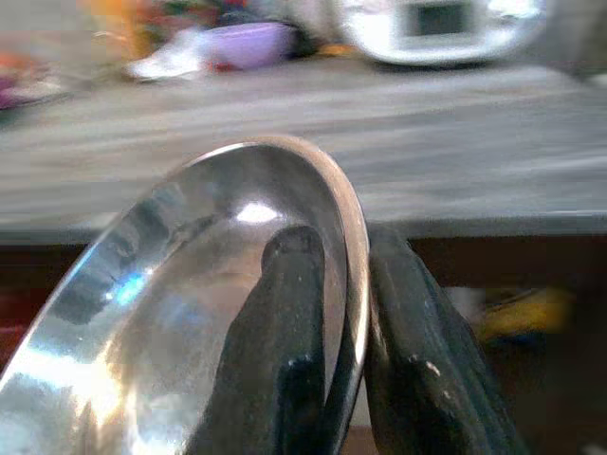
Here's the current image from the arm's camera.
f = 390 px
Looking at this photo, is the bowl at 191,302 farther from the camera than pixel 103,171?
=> nope
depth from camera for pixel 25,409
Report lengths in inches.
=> 6 inches
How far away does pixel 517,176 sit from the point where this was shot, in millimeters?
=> 267 millimeters
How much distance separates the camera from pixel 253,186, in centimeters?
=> 16 centimeters
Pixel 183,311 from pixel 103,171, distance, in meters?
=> 0.24 meters
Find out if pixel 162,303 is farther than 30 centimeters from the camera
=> nope
